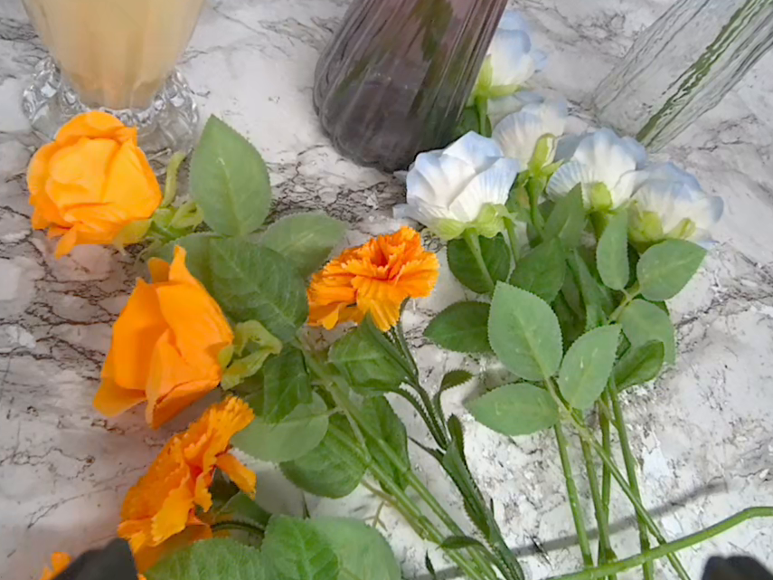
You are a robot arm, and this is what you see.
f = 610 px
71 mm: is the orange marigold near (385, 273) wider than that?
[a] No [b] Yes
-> a
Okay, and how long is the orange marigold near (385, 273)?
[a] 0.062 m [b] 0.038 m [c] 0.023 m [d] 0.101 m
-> a
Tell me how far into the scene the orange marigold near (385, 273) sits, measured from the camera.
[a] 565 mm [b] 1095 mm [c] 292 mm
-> c
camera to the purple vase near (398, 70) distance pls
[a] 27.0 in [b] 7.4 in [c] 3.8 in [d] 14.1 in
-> d
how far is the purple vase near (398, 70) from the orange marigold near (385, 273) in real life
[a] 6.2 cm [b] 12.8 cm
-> b
